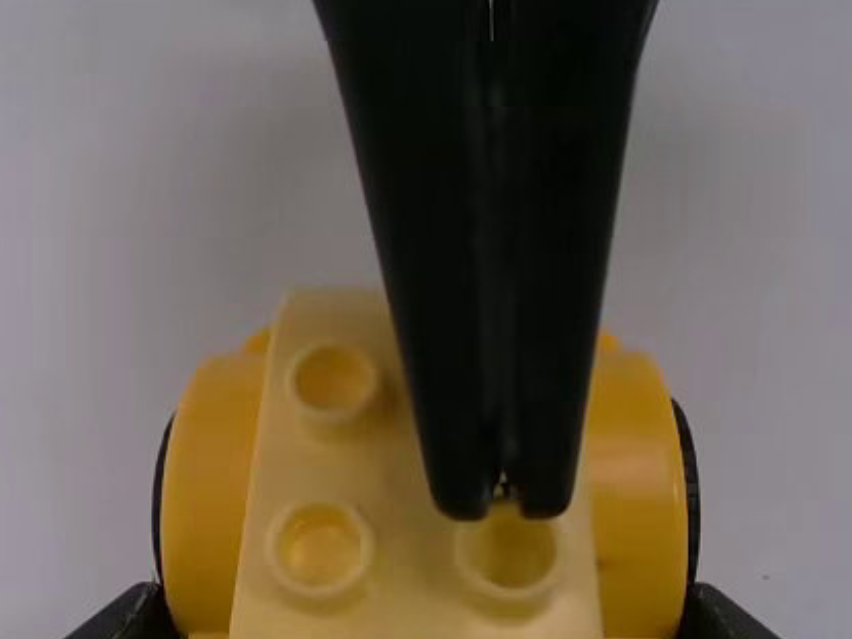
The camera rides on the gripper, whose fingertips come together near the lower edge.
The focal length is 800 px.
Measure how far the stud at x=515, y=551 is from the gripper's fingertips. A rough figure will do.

About 3 cm

